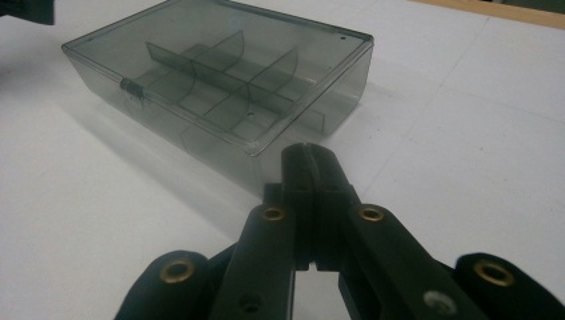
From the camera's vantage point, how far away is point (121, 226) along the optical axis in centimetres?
15.9

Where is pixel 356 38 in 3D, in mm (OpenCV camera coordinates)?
(48, -79, 186)

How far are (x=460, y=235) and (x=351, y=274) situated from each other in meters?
0.10

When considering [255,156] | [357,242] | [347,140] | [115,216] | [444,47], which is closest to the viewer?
[357,242]

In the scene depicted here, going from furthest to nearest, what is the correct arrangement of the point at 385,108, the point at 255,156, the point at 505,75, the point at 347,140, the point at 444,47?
the point at 444,47 → the point at 505,75 → the point at 385,108 → the point at 347,140 → the point at 255,156

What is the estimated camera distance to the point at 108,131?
0.700 feet

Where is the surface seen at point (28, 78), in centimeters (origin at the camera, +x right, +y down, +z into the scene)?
(-23.9, -7.7, 27.1)

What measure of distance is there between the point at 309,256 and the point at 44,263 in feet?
0.48

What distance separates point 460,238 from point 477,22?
0.27 m

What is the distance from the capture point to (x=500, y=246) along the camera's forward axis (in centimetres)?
14.1

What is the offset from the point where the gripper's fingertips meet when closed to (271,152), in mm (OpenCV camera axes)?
(-14, -10, 23)

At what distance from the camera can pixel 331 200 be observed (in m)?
0.08

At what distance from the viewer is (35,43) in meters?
0.32

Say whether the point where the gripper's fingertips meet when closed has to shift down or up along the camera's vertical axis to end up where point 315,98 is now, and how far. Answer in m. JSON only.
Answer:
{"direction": "up", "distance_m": 0.039}

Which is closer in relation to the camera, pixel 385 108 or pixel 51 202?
pixel 51 202

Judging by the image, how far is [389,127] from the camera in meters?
0.20

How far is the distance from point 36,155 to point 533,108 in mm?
354

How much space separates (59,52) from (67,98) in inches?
3.82

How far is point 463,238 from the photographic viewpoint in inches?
5.70

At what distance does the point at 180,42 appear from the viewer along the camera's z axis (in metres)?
0.26

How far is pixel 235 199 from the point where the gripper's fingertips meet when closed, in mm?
67

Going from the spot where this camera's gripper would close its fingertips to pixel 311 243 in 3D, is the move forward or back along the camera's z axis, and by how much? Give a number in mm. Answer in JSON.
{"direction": "back", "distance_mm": 31}

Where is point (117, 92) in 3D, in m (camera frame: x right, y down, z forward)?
(-0.105, -0.043, 0.185)

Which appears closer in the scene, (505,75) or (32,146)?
(32,146)

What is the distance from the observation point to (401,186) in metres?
0.17

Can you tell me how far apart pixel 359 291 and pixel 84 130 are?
22.9 cm

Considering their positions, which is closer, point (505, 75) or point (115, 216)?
point (115, 216)
